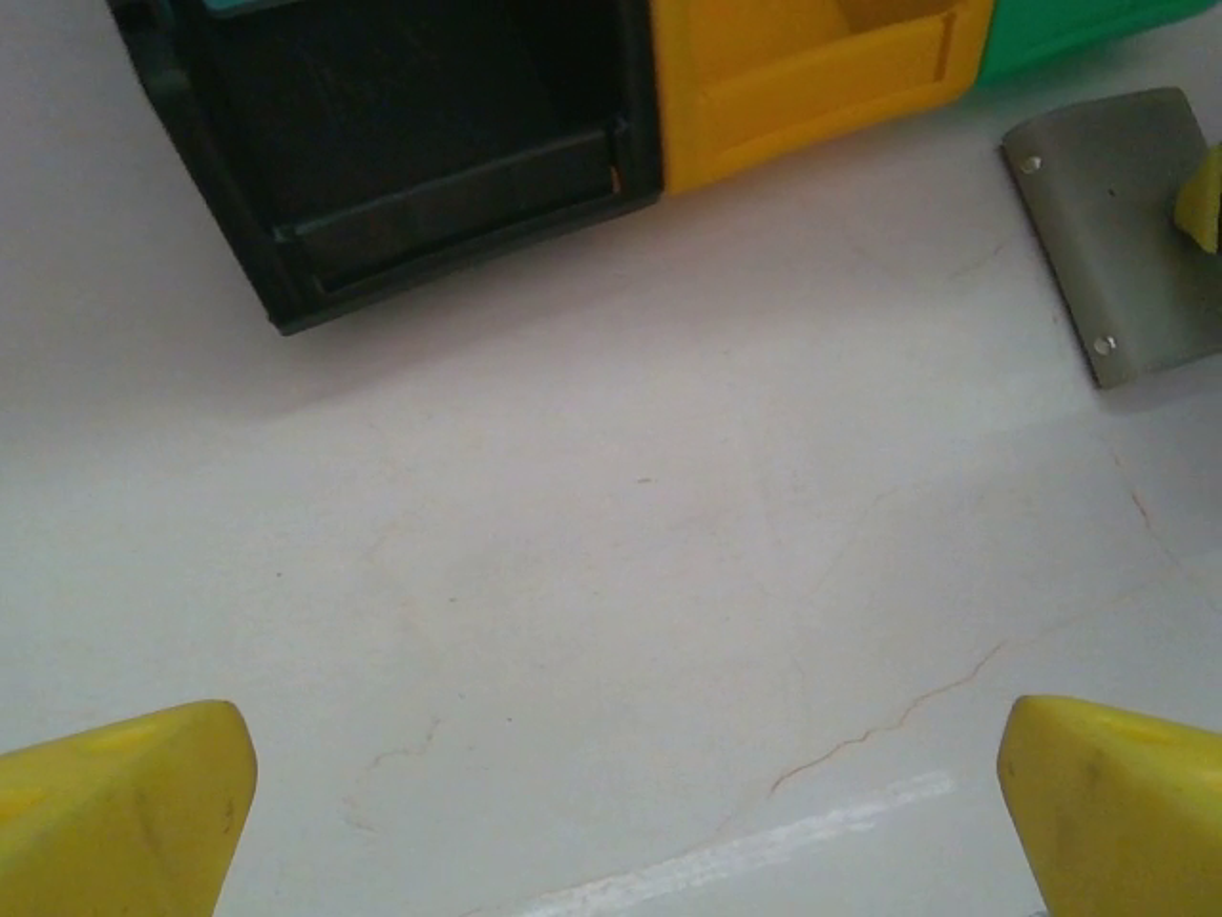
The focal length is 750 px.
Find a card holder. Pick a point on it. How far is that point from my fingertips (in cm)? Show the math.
Where the fingertips would meet: pixel (624, 736), depth ≈ 9.4 cm
Card holder: pixel (1127, 230), depth ≈ 26.9 cm
Forward = object depth - fingertip depth = 26.9 - 9.4 = 17.5 cm
Right of the fingertips ≈ 18.5 cm
Down from the fingertips ≈ -11.7 cm
Straight-line distance = √(forward² + right² + down²) = √(17.5² + 18.5² + (-11.7)²) = 28.0 cm
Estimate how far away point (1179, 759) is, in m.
0.072
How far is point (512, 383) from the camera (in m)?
0.240
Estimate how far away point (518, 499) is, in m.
0.235
